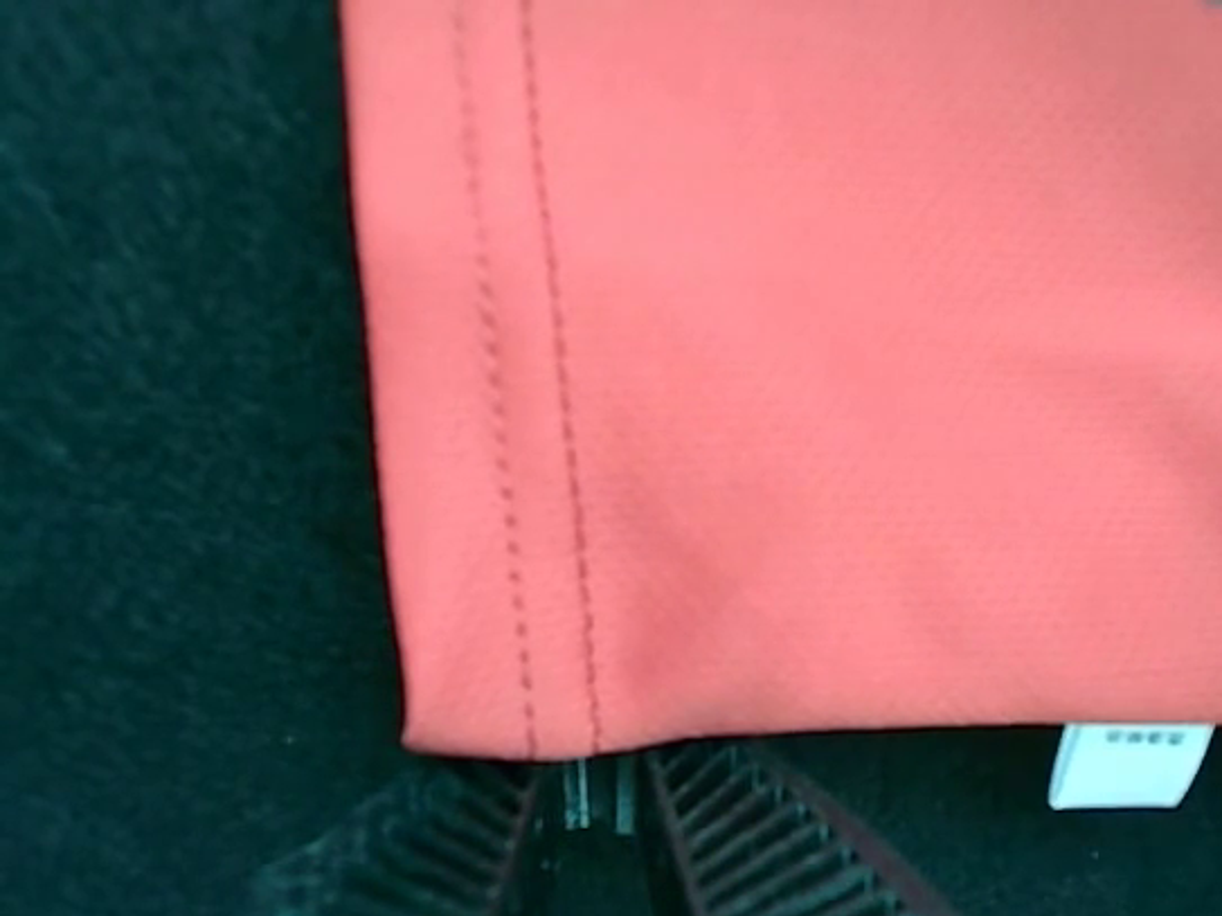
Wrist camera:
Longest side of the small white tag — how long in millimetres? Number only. 16
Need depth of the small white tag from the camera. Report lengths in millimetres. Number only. 115
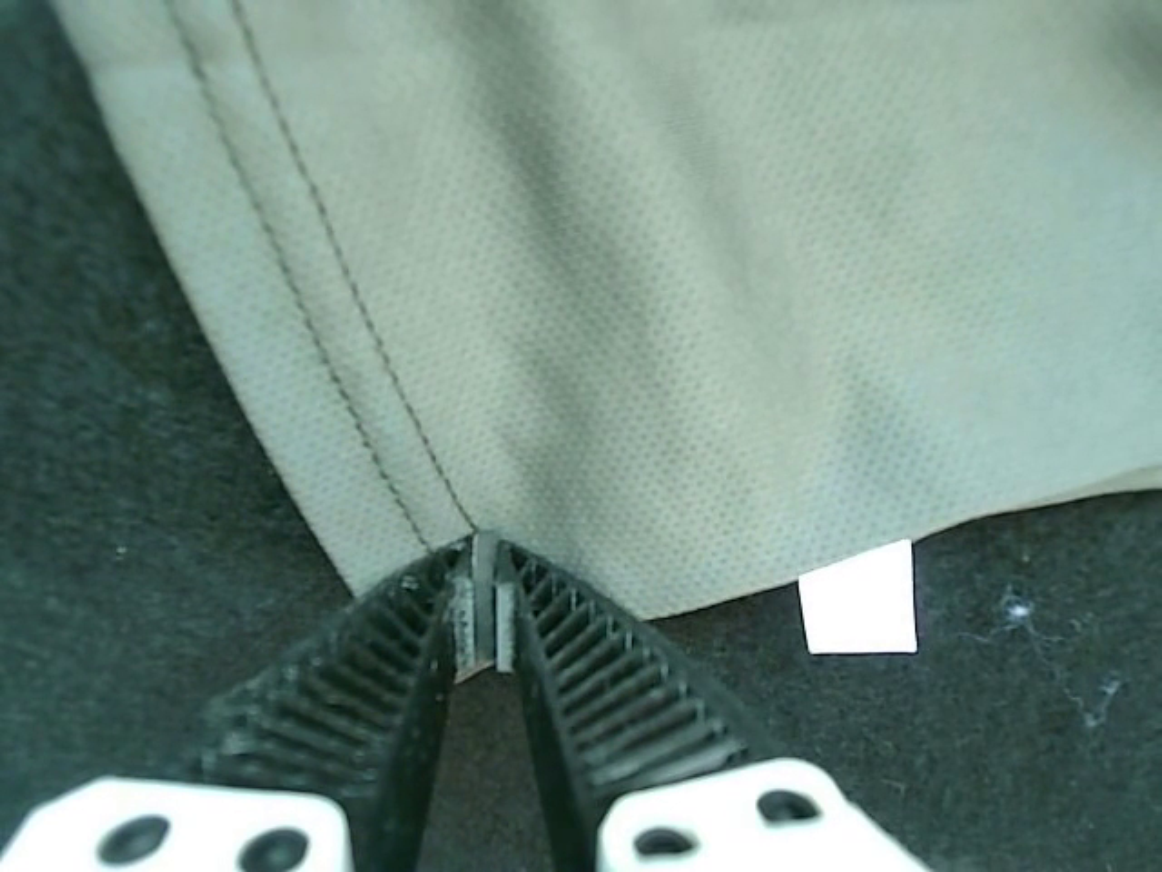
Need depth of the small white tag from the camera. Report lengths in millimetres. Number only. 142
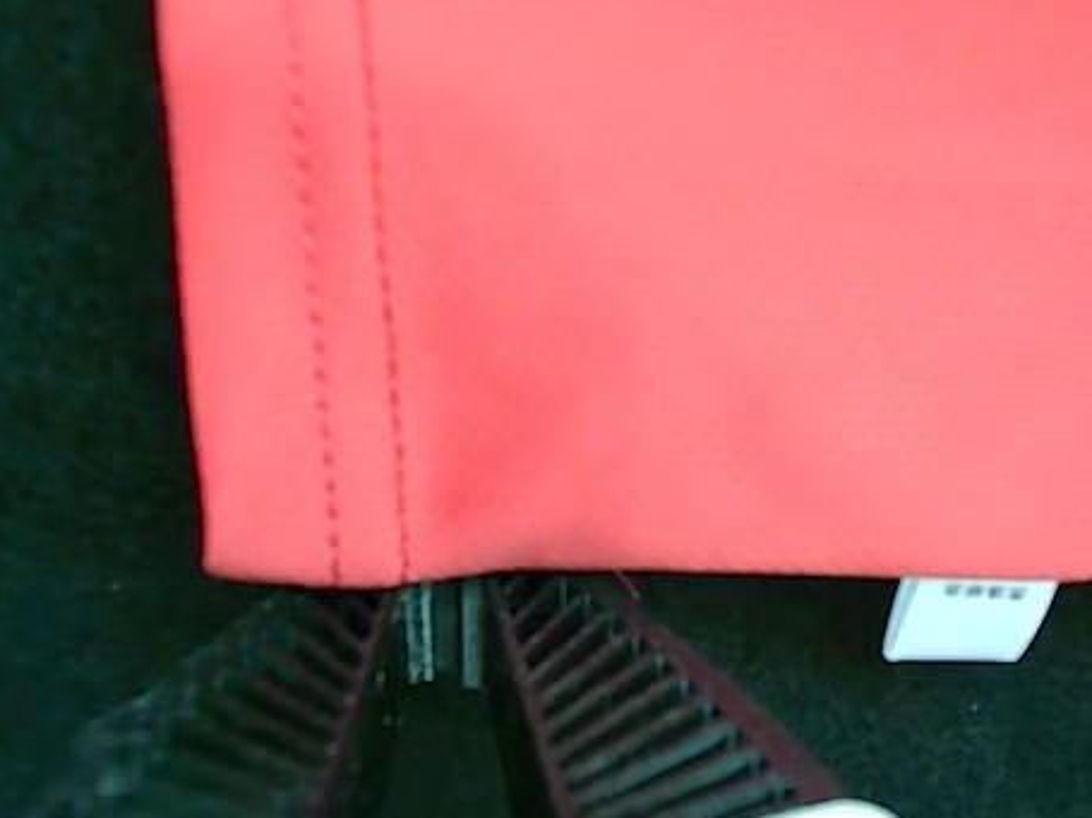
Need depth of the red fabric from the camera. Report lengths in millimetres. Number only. 104
